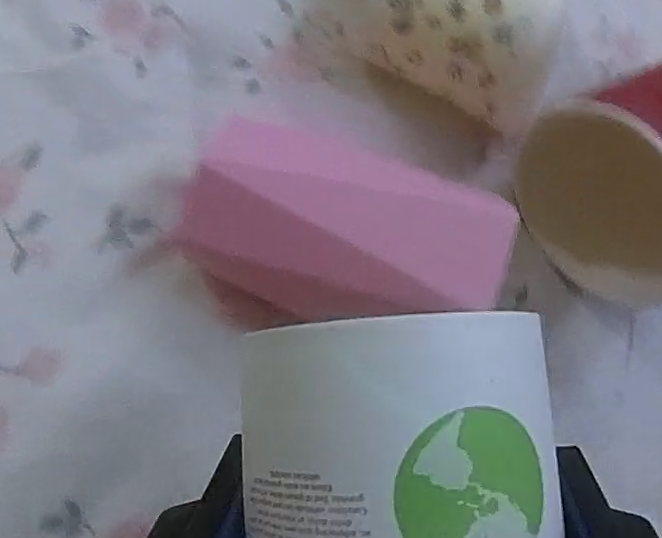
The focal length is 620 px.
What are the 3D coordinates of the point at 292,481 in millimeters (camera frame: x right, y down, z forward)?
(-6, 32, 91)

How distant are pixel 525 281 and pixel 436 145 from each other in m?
0.068

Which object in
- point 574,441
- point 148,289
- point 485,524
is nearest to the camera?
point 485,524

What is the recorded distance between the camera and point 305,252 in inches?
7.08

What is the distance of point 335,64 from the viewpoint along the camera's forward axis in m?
0.246

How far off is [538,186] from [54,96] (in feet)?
0.641

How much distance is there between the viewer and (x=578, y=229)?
0.241 metres

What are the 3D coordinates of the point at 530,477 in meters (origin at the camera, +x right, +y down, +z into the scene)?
(0.030, 0.032, 0.088)

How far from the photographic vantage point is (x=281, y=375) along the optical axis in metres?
0.095

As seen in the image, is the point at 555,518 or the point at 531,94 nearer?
the point at 555,518

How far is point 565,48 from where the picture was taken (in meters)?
0.282

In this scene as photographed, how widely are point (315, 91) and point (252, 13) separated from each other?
46mm

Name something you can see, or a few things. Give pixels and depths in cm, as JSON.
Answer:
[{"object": "floral bedsheet", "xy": [20, 78], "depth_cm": 21.0}, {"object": "pink faceted cup", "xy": [341, 234], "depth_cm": 17.7}, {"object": "red cup", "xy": [642, 189], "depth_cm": 19.8}]

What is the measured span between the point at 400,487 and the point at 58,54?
0.213 meters

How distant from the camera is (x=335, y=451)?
0.287 ft

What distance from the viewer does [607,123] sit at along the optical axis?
0.193 m

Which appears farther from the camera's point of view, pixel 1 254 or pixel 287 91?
pixel 287 91

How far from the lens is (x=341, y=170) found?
0.183m
